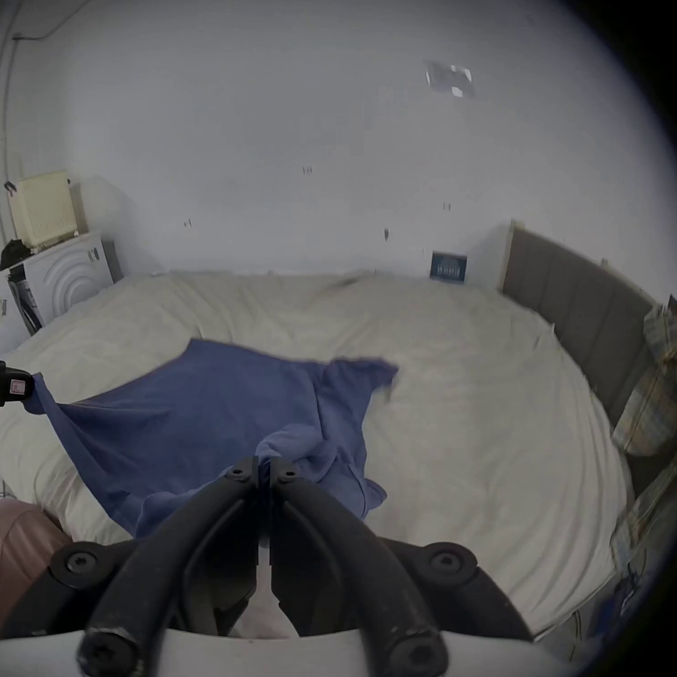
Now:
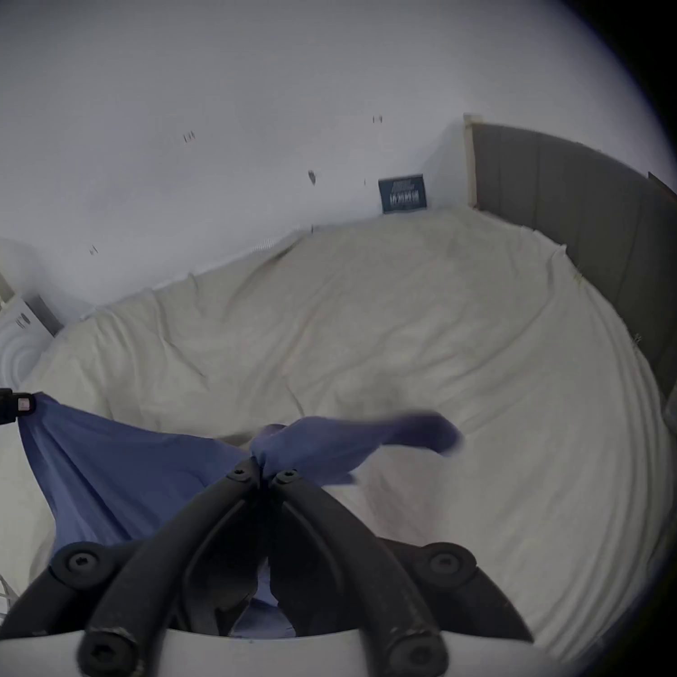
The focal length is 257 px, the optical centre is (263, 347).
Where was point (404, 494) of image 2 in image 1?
[422, 421]
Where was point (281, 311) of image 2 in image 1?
[349, 314]
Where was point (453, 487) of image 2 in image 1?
[451, 426]
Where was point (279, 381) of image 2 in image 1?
[348, 350]
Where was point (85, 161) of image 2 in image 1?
[213, 148]
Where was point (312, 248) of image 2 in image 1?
[373, 284]
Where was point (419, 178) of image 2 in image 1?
[464, 259]
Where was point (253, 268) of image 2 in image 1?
[326, 284]
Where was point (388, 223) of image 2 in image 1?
[431, 284]
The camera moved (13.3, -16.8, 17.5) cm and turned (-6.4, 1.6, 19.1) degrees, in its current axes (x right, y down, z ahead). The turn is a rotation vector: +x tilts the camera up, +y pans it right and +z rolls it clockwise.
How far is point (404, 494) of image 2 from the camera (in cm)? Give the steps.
In image 1: (422, 421)
Lens distortion: too large to triangulate
Depth by eye: about 22.1 cm
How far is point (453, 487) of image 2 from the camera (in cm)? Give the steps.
In image 1: (451, 426)
Lens distortion: too large to triangulate
Depth by eye: about 20.1 cm
